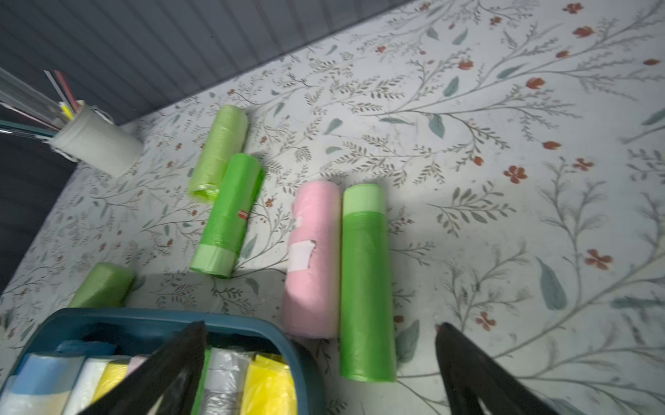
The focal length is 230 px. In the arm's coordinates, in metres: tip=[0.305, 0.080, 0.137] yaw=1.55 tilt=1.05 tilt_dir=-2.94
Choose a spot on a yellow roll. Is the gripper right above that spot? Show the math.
Yellow roll: at (114, 374)
Going straight down, the gripper lands at: (368, 344)
Gap right in the image ~ -0.253 m
Gap up in the image ~ -0.023 m
Image right, in the arm's axes = (cos(yaw), sin(yaw)) = (cos(1.55), sin(1.55)) = (0.021, 1.000)
Image up, in the arm's axes = (-sin(yaw), cos(yaw)) = (-1.000, 0.021)
Move = gap right * image right + gap up * image up = -0.253 * (0.021, 1.000) + (-0.023) * (-1.000, 0.021) = (0.018, -0.253) m
New position = tip + move = (0.305, 0.080) + (0.018, -0.253) = (0.323, -0.173) m
Distance to move = sqrt(0.018**2 + (-0.253)**2) = 0.254 m
Lined up (within 0.02 m)? 0.254 >= 0.02, so no
